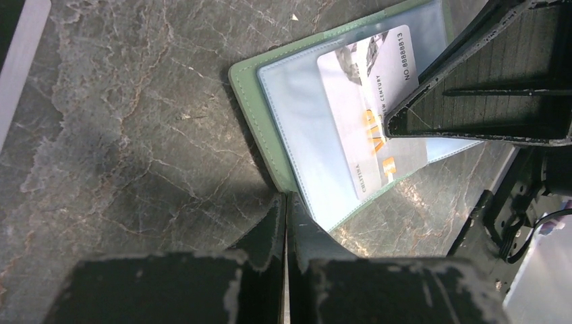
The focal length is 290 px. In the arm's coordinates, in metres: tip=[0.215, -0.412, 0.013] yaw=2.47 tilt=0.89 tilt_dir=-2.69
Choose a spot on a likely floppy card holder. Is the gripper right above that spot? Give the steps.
Likely floppy card holder: at (291, 84)
Where the gripper would land: (282, 197)
Error right in the image ≈ 0.001 m
Error up in the image ≈ 0.057 m
Image right, in the arm's axes = (cos(yaw), sin(yaw)) = (cos(2.47), sin(2.47)) = (-0.783, 0.622)
Image up, in the arm's axes = (-sin(yaw), cos(yaw)) = (-0.622, -0.783)
Move = error right × image right + error up × image up = 0.001 × (-0.783, 0.622) + 0.057 × (-0.622, -0.783) = (-0.036, -0.044) m
New position = tip + move = (0.215, -0.412) + (-0.036, -0.044) = (0.179, -0.456) m
Distance to move = √((-0.036)² + (-0.044)²) = 0.057 m
Lined up (within 0.02 m)? 0.057 ≥ 0.02, so no
